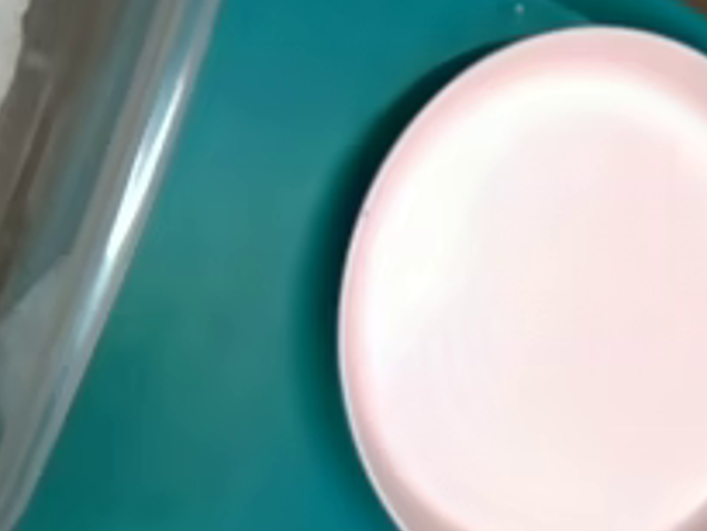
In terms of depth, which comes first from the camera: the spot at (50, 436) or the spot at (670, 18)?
the spot at (50, 436)

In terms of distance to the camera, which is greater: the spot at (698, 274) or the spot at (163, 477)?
the spot at (698, 274)

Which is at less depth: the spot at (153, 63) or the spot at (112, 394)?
the spot at (153, 63)

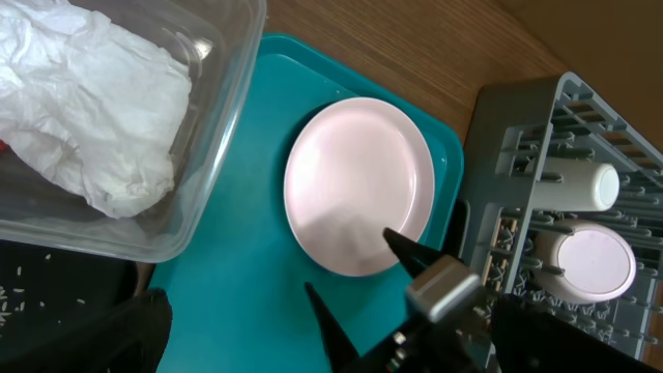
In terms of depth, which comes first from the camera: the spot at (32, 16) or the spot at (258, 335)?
the spot at (32, 16)

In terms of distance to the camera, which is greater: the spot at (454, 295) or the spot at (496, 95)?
the spot at (496, 95)

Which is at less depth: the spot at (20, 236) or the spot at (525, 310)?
the spot at (525, 310)

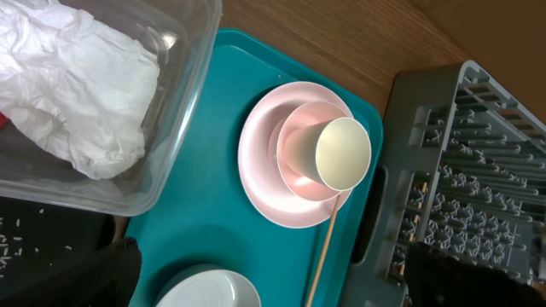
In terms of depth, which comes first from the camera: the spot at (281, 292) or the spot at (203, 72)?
the spot at (203, 72)

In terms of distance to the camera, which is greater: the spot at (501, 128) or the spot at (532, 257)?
the spot at (532, 257)

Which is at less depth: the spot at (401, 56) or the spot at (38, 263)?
the spot at (38, 263)

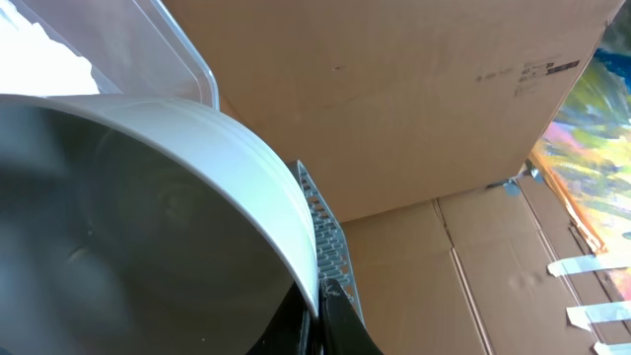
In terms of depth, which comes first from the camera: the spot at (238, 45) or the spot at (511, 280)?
the spot at (238, 45)

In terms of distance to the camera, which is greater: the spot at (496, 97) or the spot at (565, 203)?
the spot at (565, 203)

